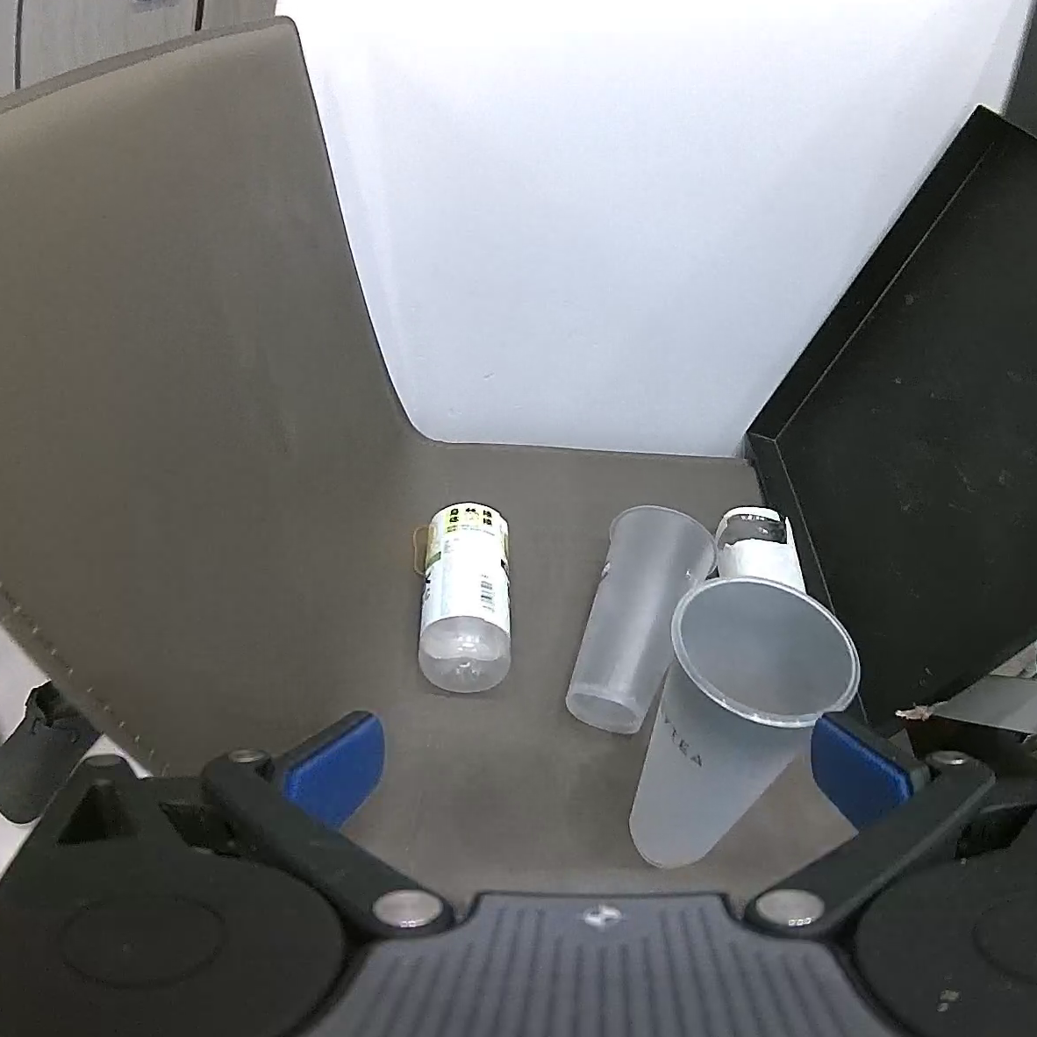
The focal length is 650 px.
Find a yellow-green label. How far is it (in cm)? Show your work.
Location: (466, 599)
Edges: (425, 565), (506, 568)
Span in pixels = sqrt((506 - 425)**2 + (568 - 565)**2) = 81 px
Real span ~ 5.5 cm
Distance from the camera = focal length * real span / span in pixels = 650 * 5.5 / 81 = 44.1 cm
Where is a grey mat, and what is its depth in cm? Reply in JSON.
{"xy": [168, 415], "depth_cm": 20.6}
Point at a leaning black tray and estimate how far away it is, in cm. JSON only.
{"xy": [1001, 468], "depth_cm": 37.1}
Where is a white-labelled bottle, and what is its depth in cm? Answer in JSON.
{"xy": [760, 547], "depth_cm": 50.0}
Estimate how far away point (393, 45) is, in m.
0.34
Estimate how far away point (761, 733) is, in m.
0.23
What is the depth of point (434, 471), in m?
0.56
